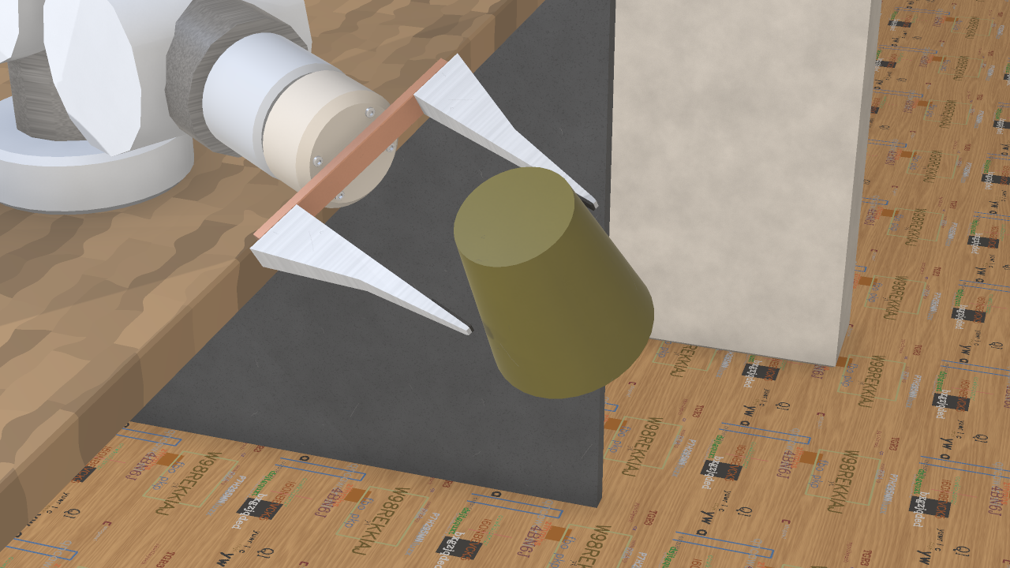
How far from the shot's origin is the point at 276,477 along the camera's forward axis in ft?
6.097

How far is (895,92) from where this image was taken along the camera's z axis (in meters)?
2.860

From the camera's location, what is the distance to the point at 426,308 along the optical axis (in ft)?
2.413

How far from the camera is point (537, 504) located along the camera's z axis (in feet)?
5.947

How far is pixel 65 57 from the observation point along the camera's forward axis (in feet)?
2.959

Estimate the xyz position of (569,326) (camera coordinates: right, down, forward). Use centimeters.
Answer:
(2.6, 1.7, 70.8)

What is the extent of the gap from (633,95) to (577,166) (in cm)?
37.1

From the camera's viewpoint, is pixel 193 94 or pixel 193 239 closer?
pixel 193 94

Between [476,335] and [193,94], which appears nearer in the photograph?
[193,94]

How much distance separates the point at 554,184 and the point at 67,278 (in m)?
0.319

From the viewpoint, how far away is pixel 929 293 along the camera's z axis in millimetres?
2229

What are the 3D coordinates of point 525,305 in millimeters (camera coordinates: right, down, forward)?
(8, 9, 699)

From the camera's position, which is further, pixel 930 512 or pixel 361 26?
pixel 930 512

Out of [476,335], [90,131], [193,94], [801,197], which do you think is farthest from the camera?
[801,197]

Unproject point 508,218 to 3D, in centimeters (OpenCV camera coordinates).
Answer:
(0.1, -2.6, 70.0)

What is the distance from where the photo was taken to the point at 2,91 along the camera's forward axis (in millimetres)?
1140

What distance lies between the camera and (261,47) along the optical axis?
2.753 feet

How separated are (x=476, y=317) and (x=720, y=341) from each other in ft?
1.468

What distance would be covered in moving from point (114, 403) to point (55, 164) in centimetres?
19.6

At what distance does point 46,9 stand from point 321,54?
0.323 m

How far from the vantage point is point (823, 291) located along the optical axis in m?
2.019

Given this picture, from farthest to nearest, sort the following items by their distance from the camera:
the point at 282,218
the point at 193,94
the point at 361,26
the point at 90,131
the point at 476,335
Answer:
the point at 476,335 > the point at 361,26 > the point at 90,131 > the point at 193,94 > the point at 282,218

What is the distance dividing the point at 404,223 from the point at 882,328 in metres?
0.713
